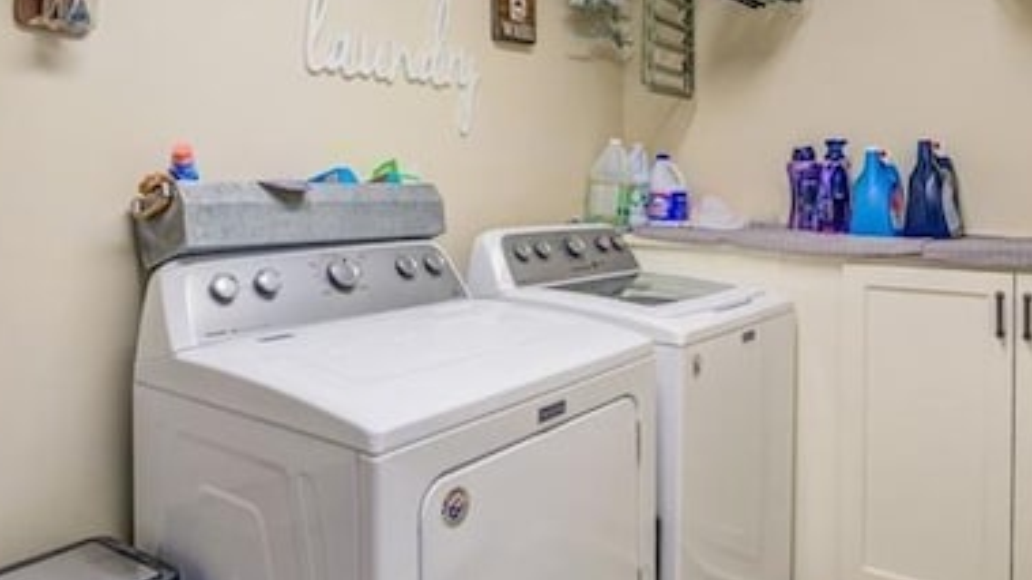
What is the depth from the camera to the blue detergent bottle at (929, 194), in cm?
251.8
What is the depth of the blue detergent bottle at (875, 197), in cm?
258.6
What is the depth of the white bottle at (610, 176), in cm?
300.4
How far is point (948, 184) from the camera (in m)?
2.540
